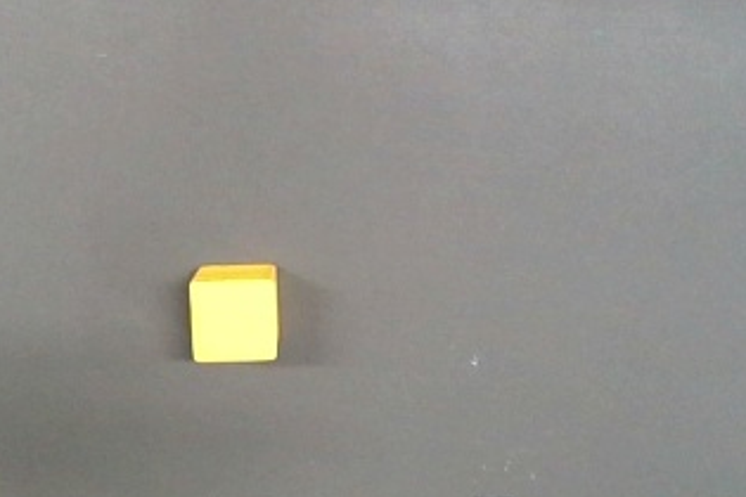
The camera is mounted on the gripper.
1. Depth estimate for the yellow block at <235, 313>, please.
About 55.3 cm.
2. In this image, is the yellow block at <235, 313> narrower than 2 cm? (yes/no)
No.
